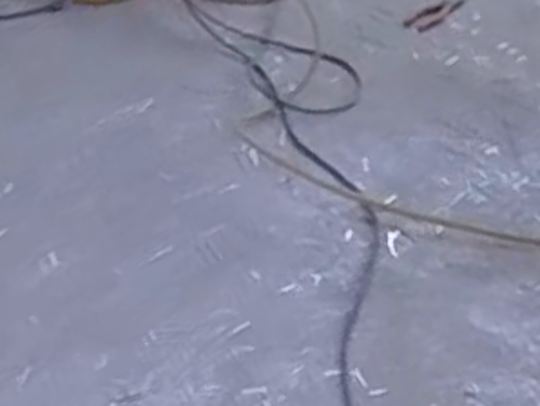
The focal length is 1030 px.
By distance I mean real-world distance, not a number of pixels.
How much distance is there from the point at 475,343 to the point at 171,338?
35.7 centimetres

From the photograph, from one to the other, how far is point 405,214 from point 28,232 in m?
0.496

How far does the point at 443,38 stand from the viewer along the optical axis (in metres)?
1.811

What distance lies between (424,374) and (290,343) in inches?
6.24

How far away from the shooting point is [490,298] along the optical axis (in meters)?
1.275

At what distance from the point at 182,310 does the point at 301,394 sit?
188 mm

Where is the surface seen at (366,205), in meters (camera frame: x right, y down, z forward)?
(0.134, 0.004, 1.420)

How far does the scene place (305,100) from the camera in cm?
161.4

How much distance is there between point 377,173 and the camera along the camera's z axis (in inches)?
58.29

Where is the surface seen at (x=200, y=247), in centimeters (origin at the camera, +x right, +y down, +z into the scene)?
(-8.9, 5.7, 133.5)

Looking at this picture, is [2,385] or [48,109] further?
[48,109]

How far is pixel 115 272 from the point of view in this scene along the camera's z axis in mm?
1281

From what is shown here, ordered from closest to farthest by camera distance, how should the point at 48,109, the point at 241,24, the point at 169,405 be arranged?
the point at 169,405
the point at 48,109
the point at 241,24

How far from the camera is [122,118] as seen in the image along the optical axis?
157.3cm

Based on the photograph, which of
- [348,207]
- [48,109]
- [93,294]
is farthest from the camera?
[48,109]

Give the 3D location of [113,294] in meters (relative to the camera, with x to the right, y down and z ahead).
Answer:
(-0.186, 0.109, 1.251)

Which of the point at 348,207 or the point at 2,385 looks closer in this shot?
the point at 2,385

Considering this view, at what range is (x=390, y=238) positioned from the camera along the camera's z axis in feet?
4.480

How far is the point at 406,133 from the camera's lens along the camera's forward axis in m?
1.576

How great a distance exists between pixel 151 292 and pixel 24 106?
1.552ft

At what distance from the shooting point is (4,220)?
1376 mm

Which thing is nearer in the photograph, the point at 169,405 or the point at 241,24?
the point at 169,405

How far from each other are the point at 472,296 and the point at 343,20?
69.7 centimetres
